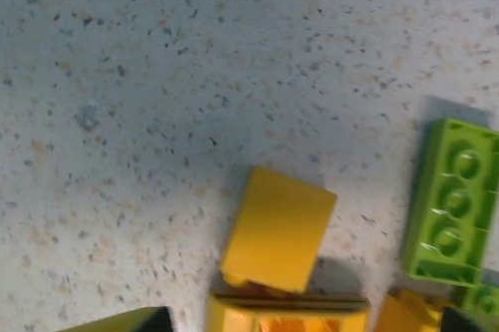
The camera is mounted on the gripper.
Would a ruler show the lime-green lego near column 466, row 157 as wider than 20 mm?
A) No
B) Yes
B
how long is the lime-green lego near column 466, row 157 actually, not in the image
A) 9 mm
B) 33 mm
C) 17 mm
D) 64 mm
D
